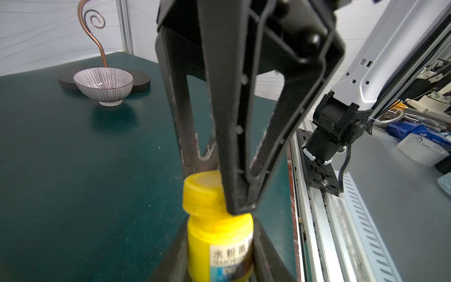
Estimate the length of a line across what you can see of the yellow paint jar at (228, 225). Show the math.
Physical size ≈ 3.1 cm
Edge pixels: (187, 229), (253, 224)
Apparent size = √((253 - 187)² + (229 - 224)²) = 66 px
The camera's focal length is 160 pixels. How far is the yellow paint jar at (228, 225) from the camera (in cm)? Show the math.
Distance = focal length · physical size / apparent size = 160 · 3.1 / 66 = 7.5 cm
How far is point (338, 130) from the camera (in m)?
0.302
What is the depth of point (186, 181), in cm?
8.0
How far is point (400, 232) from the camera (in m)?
0.282
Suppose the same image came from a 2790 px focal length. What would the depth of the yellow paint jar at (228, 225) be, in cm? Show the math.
Distance = focal length · physical size / apparent size = 2790 · 3.1 / 66 = 131.0 cm
